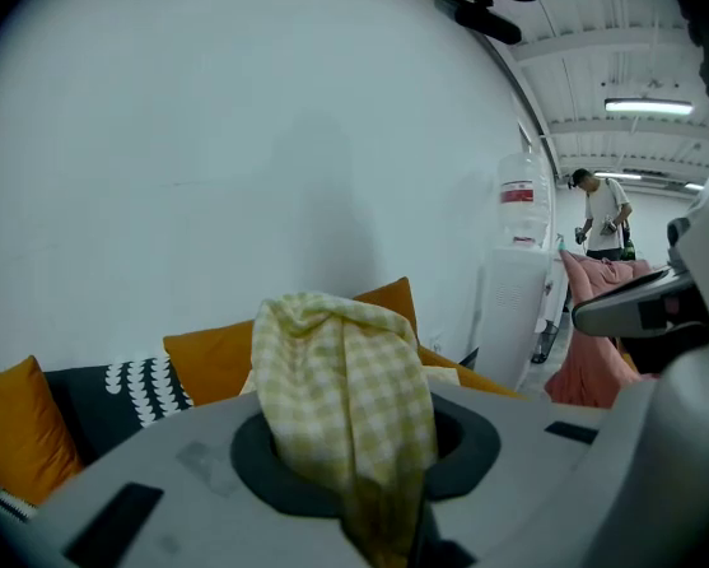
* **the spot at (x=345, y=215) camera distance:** 19 in
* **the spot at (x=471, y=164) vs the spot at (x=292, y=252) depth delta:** 13 in
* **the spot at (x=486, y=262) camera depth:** 39 in
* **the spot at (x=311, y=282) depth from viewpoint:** 19 in
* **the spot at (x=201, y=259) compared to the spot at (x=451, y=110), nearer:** the spot at (x=201, y=259)
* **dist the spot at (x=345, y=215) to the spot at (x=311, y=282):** 8 in
